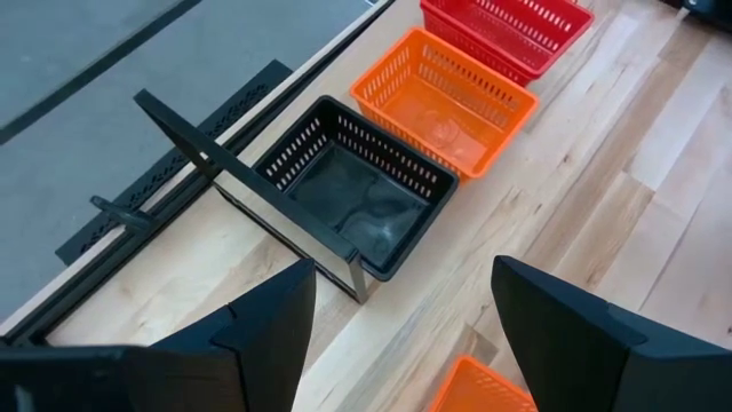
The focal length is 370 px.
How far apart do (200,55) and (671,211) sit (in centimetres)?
178.9

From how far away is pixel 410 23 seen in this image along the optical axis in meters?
0.490

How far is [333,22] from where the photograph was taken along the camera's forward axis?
5.587 feet

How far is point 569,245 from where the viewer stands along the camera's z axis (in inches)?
16.00

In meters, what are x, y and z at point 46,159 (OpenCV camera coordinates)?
(-1.305, -0.203, 1.479)

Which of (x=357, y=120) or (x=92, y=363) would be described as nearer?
(x=92, y=363)

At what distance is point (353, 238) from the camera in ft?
1.200

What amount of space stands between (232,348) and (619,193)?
48.6cm

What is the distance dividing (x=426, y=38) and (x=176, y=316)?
394mm

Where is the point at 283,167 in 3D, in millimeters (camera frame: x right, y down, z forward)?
(-83, -41, 357)

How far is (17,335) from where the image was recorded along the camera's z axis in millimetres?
366

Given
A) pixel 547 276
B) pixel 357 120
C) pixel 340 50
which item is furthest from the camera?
pixel 340 50

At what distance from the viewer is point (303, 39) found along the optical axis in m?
1.666

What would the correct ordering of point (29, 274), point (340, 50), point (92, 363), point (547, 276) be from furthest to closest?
1. point (29, 274)
2. point (340, 50)
3. point (547, 276)
4. point (92, 363)

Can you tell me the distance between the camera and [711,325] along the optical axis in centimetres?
37.2

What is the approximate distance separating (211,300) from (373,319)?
0.173m

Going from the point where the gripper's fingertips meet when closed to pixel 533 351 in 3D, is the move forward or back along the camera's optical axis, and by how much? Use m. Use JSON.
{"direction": "back", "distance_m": 0.025}

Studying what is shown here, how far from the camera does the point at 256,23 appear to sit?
1.714m

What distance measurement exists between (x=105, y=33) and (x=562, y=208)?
2.116 meters

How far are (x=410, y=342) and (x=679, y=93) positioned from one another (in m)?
0.475

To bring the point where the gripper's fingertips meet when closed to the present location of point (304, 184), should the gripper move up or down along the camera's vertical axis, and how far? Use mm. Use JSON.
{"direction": "up", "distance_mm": 45}

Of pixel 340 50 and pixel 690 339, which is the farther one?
pixel 340 50

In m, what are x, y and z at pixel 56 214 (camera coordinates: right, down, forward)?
(-1.185, 0.017, 1.388)

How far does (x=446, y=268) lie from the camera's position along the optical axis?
40.0 cm

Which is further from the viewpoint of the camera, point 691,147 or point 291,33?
point 291,33

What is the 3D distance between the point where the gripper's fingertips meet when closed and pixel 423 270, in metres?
0.297

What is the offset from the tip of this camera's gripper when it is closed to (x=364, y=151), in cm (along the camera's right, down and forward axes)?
(-1.5, -7.8, 26.6)
